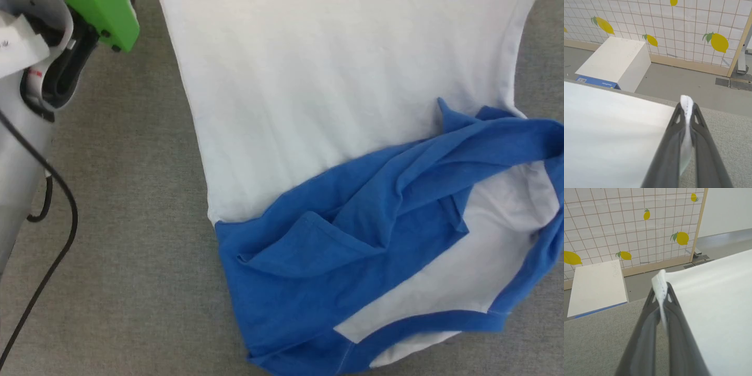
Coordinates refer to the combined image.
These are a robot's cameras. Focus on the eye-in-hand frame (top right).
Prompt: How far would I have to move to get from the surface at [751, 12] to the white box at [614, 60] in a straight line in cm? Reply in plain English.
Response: Close to 60.6 cm.

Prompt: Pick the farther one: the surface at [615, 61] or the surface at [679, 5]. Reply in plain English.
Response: My answer is the surface at [615, 61].

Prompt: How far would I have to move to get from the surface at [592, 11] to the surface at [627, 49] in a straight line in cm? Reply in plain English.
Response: Around 24.1 cm, point to point.

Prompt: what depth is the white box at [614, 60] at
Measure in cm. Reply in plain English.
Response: I'd estimate 69.1 cm.

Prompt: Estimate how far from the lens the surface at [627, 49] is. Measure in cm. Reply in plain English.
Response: Its depth is about 72.2 cm.

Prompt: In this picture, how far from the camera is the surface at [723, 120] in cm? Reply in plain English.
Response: Its depth is about 23.1 cm.

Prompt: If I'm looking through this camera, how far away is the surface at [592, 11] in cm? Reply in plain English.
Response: Looks like 70.9 cm.

